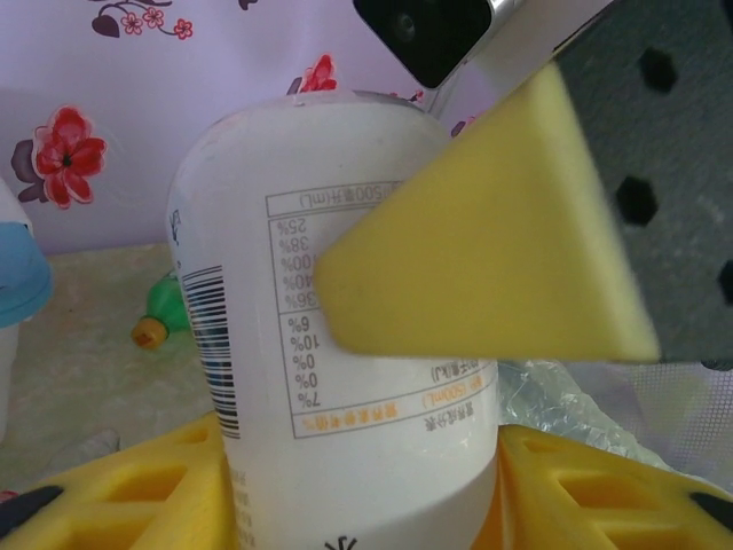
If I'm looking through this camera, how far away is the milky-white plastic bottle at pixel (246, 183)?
That's 68 millimetres.
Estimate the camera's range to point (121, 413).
I'd say 404 millimetres.
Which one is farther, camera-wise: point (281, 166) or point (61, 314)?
Looks like point (61, 314).
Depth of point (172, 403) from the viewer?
Somewhere near 431 millimetres.
